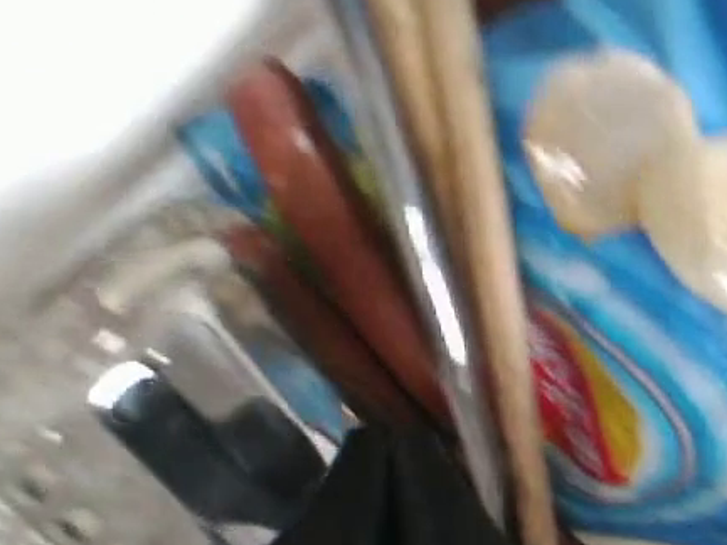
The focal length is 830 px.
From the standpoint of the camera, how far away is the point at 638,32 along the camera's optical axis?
0.328 feet

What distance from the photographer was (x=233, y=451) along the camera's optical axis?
0.449ft

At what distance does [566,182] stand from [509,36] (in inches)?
0.89

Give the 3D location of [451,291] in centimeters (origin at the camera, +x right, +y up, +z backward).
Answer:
(1.3, -0.3, -12.5)

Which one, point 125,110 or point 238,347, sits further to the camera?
point 125,110

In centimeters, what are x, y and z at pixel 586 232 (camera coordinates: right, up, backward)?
(3.2, 0.6, -12.0)

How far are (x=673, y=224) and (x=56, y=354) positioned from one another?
3.83 inches

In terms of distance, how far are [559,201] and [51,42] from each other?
0.368ft

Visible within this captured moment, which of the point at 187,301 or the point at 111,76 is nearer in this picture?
the point at 187,301

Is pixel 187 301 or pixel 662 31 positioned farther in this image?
pixel 187 301

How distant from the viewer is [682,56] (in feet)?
0.321

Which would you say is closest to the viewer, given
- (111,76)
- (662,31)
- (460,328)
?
(662,31)

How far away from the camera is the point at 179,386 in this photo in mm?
134

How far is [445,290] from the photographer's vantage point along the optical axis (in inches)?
4.91

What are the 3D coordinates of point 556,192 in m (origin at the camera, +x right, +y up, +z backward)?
(0.028, 0.011, -0.119)

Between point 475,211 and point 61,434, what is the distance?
0.078m

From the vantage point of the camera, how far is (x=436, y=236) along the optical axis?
12.2 cm

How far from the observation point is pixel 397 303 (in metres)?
0.133

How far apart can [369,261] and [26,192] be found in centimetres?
8.2

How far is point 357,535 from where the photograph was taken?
8.5 centimetres

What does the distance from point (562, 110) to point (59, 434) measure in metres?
0.095

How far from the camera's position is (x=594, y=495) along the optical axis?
0.164 meters

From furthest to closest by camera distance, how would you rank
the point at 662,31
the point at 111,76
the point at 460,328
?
the point at 111,76, the point at 460,328, the point at 662,31
